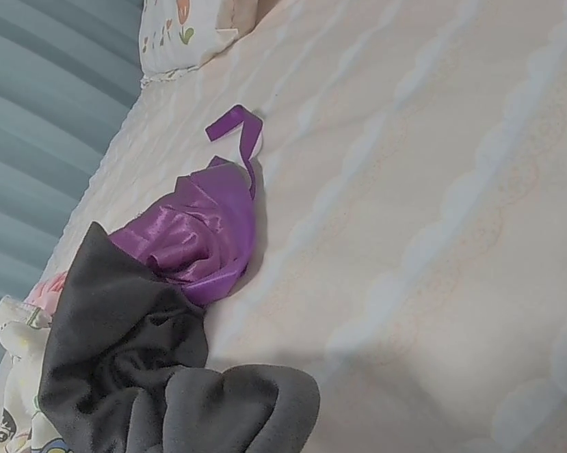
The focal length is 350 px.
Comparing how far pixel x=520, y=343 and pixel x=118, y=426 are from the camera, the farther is pixel x=118, y=426.
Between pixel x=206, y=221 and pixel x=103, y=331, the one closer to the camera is pixel x=103, y=331.
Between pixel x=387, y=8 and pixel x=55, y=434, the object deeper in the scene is pixel x=387, y=8.
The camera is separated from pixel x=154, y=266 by 23.0 cm.
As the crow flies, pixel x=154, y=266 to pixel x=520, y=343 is 20.9 cm.
